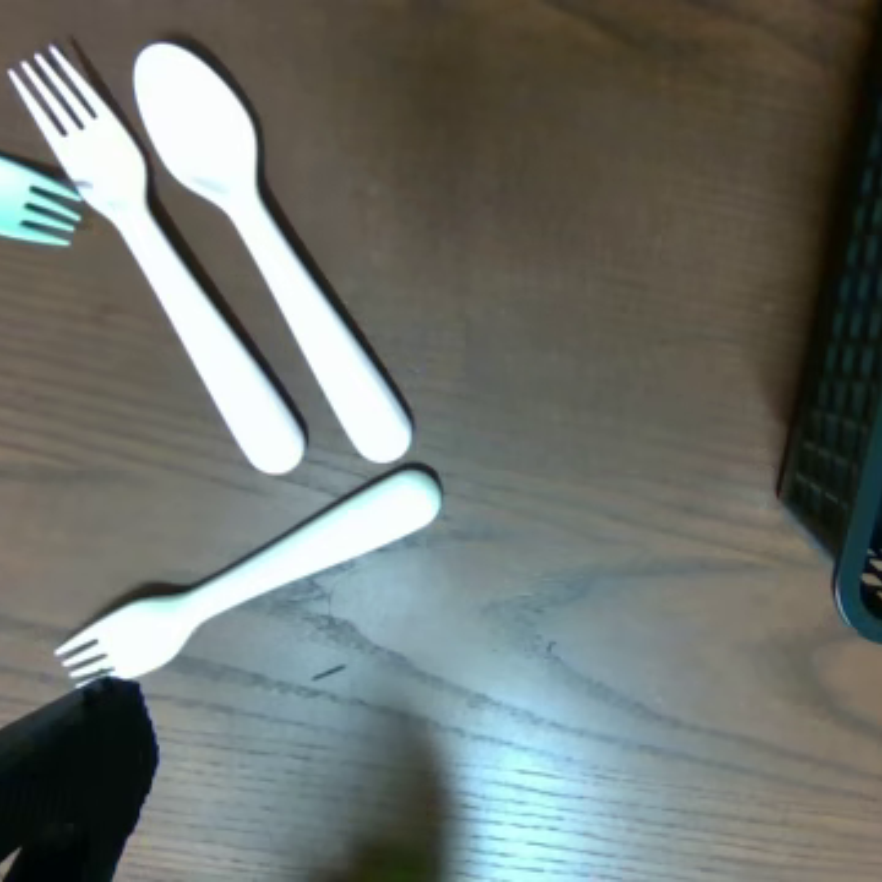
Hooking the spoon at <192, 109> and towing it rightward across the picture would take it which way, away from the centre or toward the centre?
[A] away from the centre
[B] toward the centre
[B] toward the centre
Which way should the wrist camera pan, left or right, to push the white fork at <94, 145> out of the image soonest?
[A] left
[B] right
[B] right
If a hook dragged the white fork at <94, 145> horizontally until it reached the nearer side edge of the picture, would it move right or left?
[A] right
[B] left
[B] left
